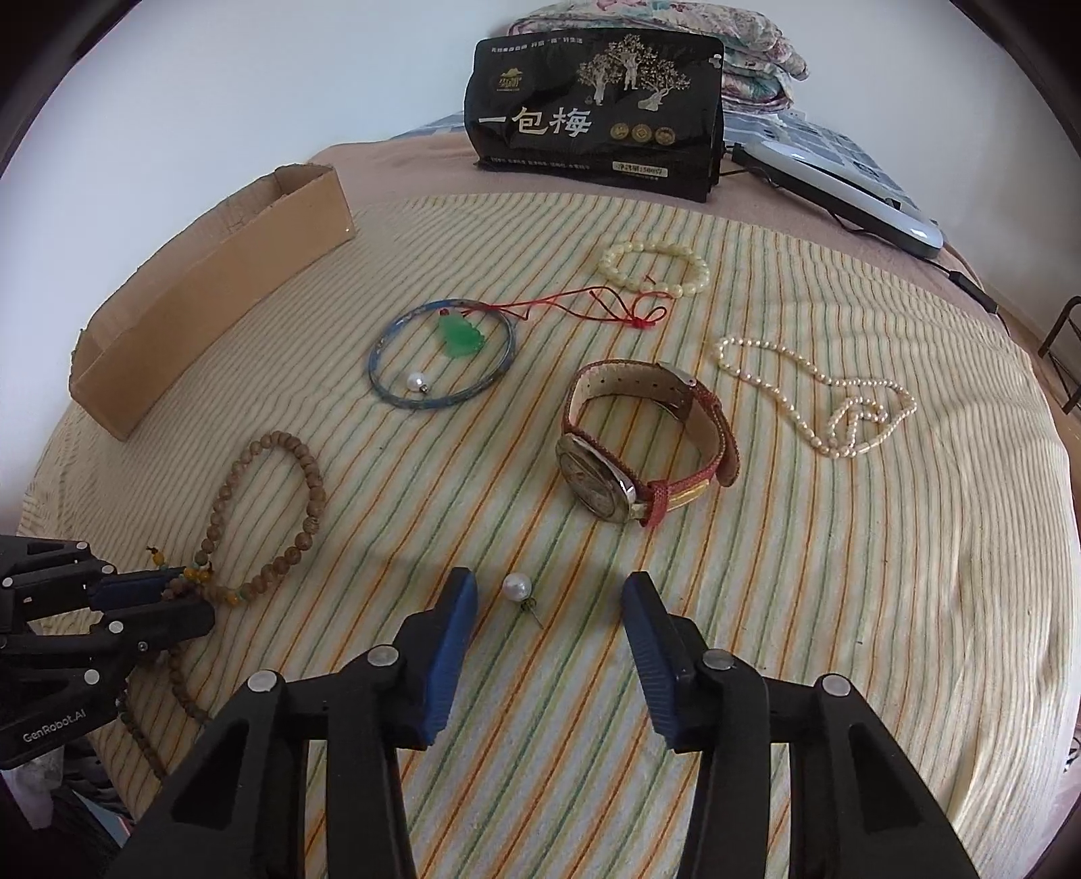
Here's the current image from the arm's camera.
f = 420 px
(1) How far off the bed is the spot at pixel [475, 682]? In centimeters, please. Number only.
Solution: 0
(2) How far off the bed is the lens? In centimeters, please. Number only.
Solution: 12
